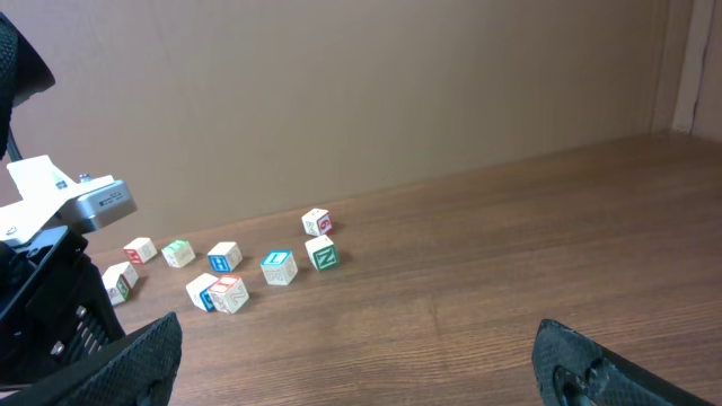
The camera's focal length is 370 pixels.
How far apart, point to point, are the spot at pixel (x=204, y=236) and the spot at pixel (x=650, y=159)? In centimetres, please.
Best guess: 70.8 cm.
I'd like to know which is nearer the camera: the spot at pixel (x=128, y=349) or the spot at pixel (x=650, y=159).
Should be the spot at pixel (x=128, y=349).
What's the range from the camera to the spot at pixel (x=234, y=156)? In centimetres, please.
The depth is 61.1 cm.
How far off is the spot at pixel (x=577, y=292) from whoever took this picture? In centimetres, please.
Close to 33.6 cm.
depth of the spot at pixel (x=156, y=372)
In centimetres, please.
I'd estimate 8.4 cm.
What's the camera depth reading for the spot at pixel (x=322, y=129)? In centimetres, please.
The spot at pixel (x=322, y=129) sits about 59.9 cm away.
